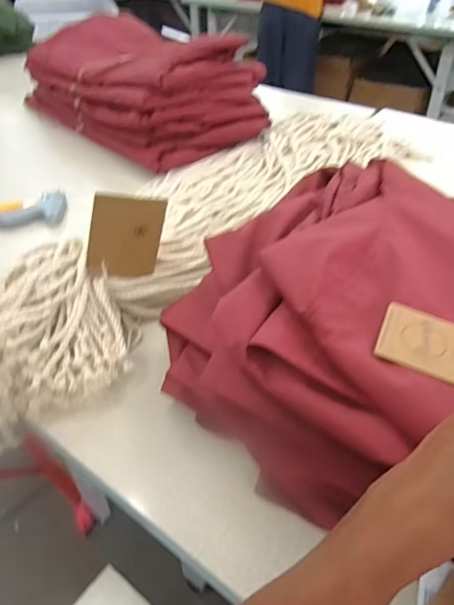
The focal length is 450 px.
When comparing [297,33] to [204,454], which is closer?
[204,454]

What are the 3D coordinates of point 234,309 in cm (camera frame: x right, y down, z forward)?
(0.6, 0.6, 37.3)

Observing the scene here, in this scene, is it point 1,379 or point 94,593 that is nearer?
point 1,379

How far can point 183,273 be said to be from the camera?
1.976 ft

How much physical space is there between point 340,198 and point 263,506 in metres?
0.326

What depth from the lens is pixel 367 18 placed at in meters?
2.257

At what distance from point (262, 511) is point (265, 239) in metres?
0.269

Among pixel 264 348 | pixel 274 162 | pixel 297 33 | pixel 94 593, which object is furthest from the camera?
pixel 297 33

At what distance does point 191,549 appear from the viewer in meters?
0.388

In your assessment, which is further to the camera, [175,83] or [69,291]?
[175,83]

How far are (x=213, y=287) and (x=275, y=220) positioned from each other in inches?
4.30

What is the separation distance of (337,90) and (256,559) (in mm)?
2507

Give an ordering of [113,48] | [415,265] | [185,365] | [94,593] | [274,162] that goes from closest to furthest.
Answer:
[415,265] < [185,365] < [94,593] < [274,162] < [113,48]

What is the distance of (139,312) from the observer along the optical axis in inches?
22.85

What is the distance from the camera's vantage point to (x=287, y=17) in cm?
224.6

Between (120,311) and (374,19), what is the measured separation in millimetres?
2355

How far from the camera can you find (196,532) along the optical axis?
1.311 feet

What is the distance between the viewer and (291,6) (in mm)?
2212

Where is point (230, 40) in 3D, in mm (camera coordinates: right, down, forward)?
(8, -541, 917)

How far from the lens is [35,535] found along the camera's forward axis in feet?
3.614

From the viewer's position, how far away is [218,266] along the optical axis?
0.446 metres

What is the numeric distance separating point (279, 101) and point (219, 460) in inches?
41.66

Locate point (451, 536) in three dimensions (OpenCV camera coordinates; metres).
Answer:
(0.101, 0.105, 0.201)
